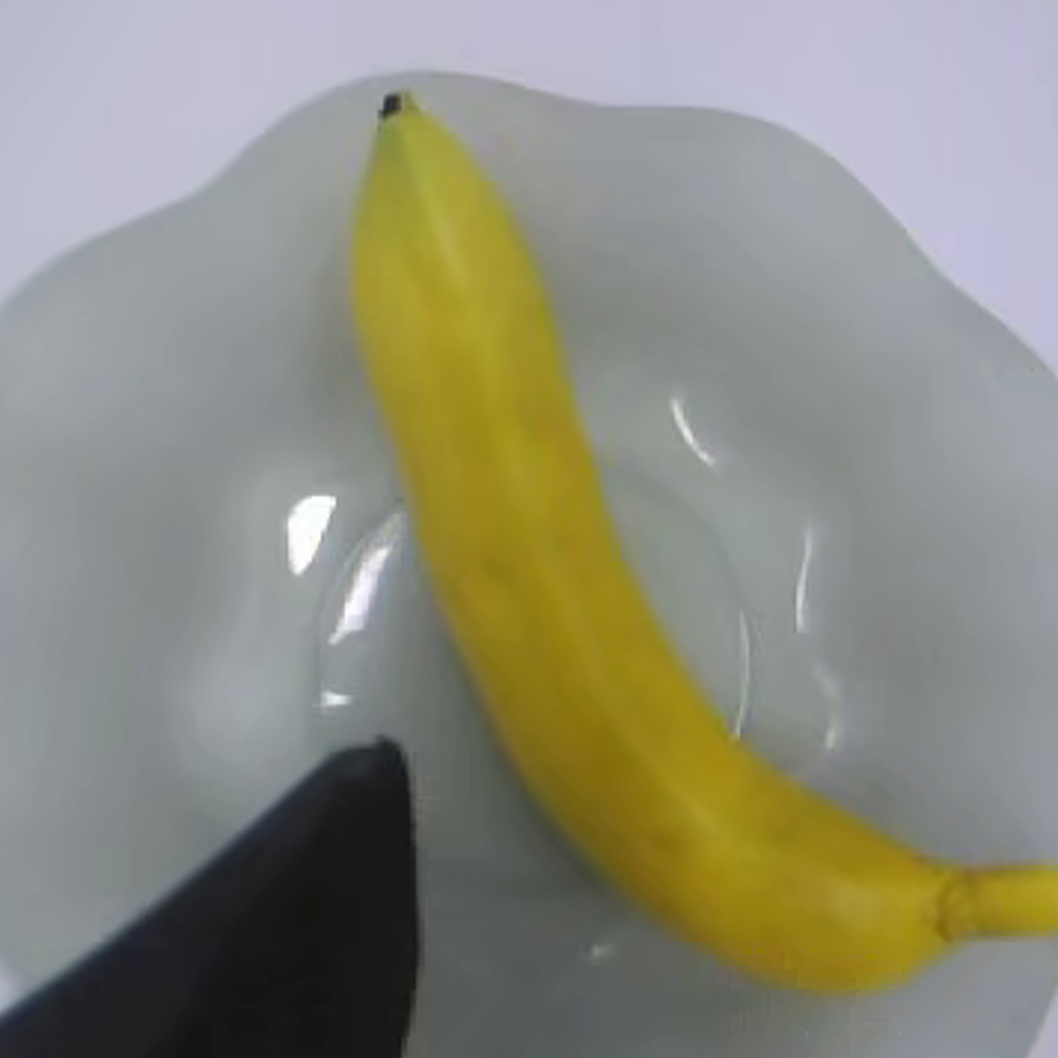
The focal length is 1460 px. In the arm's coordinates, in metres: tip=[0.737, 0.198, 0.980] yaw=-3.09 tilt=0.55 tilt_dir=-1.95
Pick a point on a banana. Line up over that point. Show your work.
Banana: at (726, 848)
Where the gripper would land: (526, 749)
Offset right in the image ≈ 0.034 m
Offset up in the image ≈ -0.017 m
Image right, in the arm's axes = (cos(yaw), sin(yaw)) = (cos(-3.09), sin(-3.09)) = (-0.999, -0.052)
Image up, in the arm's axes = (-sin(yaw), cos(yaw)) = (0.052, -0.999)
Move = offset right × image right + offset up × image up = 0.034 × (-0.999, -0.052) + (-0.017) × (0.052, -0.999) = (-0.035, 0.015) m
New position = tip + move = (0.737, 0.198) + (-0.035, 0.015) = (0.702, 0.213) m
Length of the move = √((-0.035)² + 0.015²) = 0.038 m
Already lined up (within 0.02 m)? 0.038 ≥ 0.02, so no
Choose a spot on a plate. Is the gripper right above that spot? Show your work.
Plate: at (176, 604)
Where the gripper would land: (526, 749)
Offset right in the image ≈ -0.065 m
Offset up in the image ≈ 0.026 m
Image right, in the arm's axes = (cos(yaw), sin(yaw)) = (cos(-3.09), sin(-3.09)) = (-0.999, -0.052)
Image up, in the arm's axes = (-sin(yaw), cos(yaw)) = (0.052, -0.999)
Move = offset right × image right + offset up × image up = -0.065 × (-0.999, -0.052) + 0.026 × (0.052, -0.999) = (0.066, -0.023) m
New position = tip + move = (0.737, 0.198) + (0.066, -0.023) = (0.803, 0.175) m
Length of the move = √(0.066² + (-0.023)²) = 0.070 m
Lined up (within 0.02 m)? 0.070 ≥ 0.02, so no
